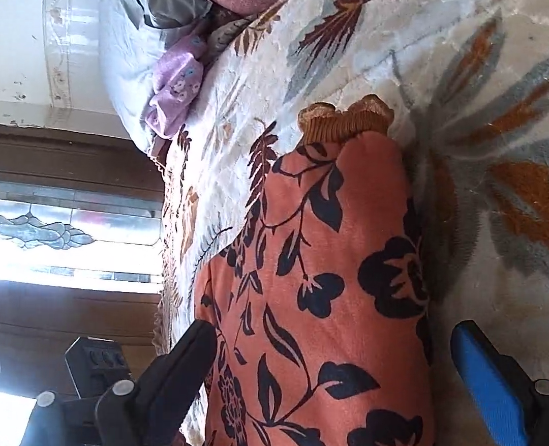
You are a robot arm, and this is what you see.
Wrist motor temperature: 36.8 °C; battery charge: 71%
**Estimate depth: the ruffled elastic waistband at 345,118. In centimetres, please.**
14.4

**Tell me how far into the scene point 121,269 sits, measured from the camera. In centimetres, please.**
105.7

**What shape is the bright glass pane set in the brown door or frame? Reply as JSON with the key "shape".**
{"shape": "rectangular"}

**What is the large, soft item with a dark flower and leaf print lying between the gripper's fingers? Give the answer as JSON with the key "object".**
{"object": "piece of clothing"}

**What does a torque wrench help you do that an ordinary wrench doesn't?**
It lets you tighten a bolt or nut to a set amount of torque.

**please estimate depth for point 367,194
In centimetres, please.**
12.4

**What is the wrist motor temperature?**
The wrist motor temperature is 36.8 °C.

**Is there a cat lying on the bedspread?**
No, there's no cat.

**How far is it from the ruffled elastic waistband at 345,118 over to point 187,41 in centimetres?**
45.0

